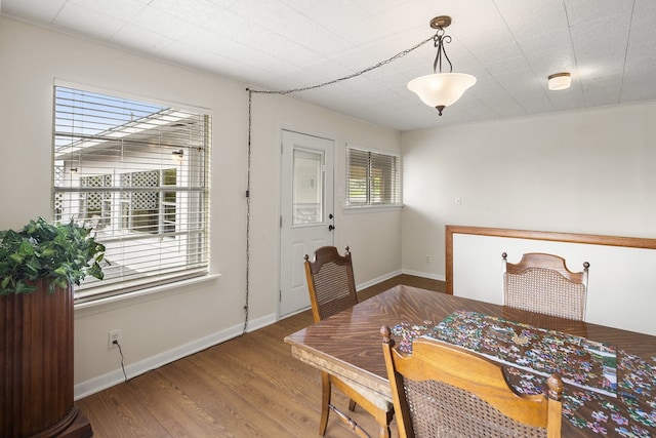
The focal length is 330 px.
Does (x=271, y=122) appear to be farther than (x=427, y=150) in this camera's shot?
No

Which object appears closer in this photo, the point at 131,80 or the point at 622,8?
the point at 622,8

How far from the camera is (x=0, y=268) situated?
5.01 feet

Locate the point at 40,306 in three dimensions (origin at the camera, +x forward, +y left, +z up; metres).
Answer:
(1.68, 1.46, -0.44)

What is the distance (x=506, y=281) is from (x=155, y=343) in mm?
2531

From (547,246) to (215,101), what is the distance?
3316 millimetres

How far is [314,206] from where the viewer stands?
13.0 feet

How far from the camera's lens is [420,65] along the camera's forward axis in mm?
2654

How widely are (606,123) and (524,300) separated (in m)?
3.34

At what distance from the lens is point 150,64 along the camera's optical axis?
2.46 m

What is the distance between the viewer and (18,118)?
192 cm

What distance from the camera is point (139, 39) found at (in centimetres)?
220

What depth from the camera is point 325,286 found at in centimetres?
187

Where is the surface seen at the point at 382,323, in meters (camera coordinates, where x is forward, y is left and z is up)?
(1.56, -0.26, -0.49)

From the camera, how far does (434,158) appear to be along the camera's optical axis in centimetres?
519

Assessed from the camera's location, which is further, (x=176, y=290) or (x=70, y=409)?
(x=176, y=290)

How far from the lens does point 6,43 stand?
6.15ft

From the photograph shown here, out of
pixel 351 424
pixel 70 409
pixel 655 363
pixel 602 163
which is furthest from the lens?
pixel 602 163

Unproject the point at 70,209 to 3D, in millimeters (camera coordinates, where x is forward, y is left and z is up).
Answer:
(2148, 1674, 60)

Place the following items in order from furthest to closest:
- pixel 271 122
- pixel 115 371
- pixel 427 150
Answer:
pixel 427 150
pixel 271 122
pixel 115 371

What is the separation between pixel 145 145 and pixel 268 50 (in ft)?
3.79

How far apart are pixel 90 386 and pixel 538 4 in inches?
142

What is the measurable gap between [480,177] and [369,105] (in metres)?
2.10
